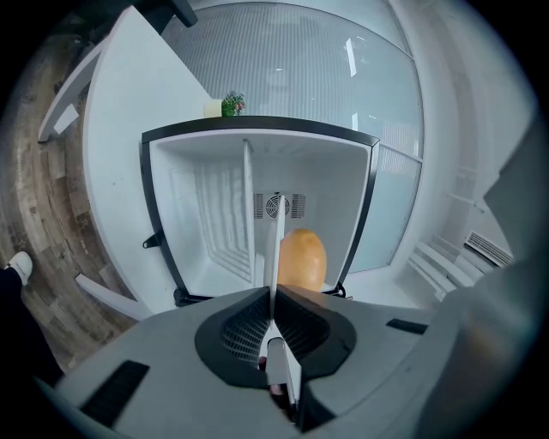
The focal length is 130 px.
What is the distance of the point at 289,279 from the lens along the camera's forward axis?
0.403ft

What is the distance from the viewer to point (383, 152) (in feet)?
2.171

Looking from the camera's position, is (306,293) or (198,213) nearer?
(306,293)

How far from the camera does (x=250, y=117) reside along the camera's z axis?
6.46 inches

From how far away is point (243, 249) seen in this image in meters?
0.471

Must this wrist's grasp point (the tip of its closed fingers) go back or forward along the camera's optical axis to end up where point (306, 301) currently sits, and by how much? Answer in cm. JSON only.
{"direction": "back", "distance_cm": 3.5}

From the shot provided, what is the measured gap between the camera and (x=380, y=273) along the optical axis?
1.058 metres

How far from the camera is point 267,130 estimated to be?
0.572 feet

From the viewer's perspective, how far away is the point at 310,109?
552 millimetres

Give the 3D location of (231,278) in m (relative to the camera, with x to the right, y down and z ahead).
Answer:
(-0.127, 0.173, 0.350)

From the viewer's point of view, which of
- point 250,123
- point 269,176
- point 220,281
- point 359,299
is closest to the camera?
point 250,123

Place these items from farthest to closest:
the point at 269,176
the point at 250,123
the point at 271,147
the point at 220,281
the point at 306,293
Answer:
the point at 269,176, the point at 220,281, the point at 271,147, the point at 250,123, the point at 306,293

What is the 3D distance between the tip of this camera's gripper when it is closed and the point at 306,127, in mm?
215

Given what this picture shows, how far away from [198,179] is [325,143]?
34.8 centimetres

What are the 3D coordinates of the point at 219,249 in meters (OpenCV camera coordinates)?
(-0.207, 0.112, 0.456)

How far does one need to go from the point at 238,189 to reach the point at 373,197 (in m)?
0.895

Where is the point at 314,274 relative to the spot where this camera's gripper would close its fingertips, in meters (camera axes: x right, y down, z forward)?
(0.033, 0.004, 0.013)

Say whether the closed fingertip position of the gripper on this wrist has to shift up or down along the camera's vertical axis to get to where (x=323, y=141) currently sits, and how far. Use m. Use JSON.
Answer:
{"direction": "up", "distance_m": 0.188}

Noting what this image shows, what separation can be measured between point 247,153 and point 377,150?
25.7cm

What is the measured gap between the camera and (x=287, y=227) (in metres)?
0.470

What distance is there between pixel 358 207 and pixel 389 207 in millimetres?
928

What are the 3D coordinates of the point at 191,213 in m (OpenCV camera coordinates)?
(-0.223, -0.015, 0.315)

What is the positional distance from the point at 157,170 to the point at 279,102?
661mm

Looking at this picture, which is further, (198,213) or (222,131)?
(198,213)

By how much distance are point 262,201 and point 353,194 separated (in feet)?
0.898

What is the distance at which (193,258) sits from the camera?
0.315 metres

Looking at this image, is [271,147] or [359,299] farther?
[359,299]
